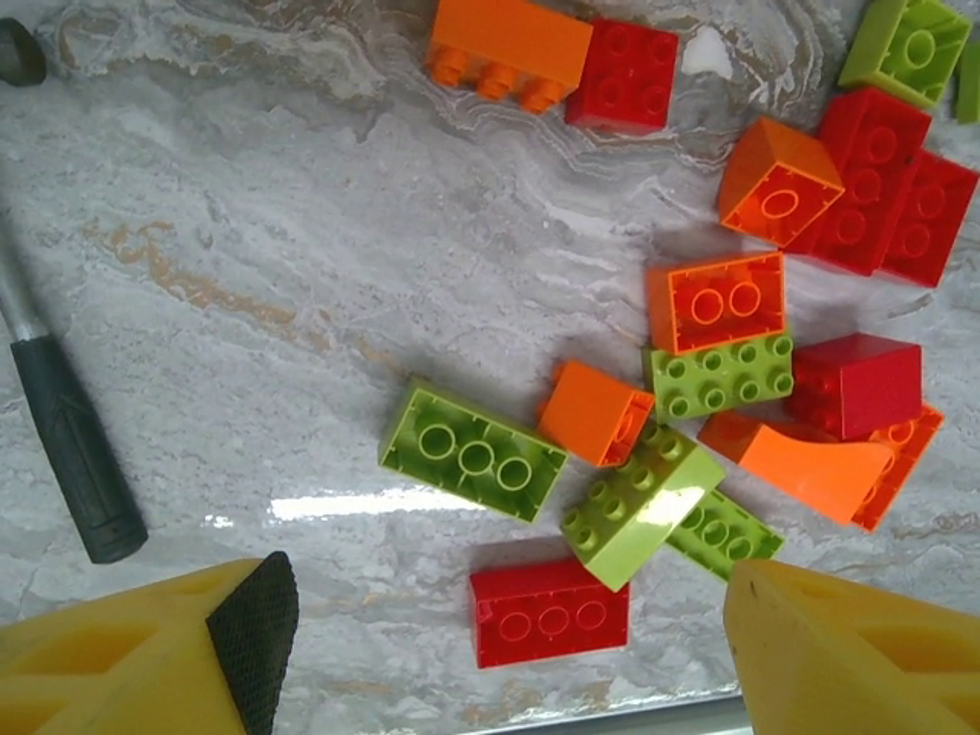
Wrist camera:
(1) I'm curious how long the lime green lego near [637, 504] is.
Solution: The overall length of the lime green lego near [637, 504] works out to 62mm.
(2) Find the true width of the lime brick near [720, 378].
Solution: The real-world width of the lime brick near [720, 378] is close to 27mm.
(3) To pick up the lime green lego near [637, 504], how wide is it across?
Solution: The width of the lime green lego near [637, 504] is 33mm.
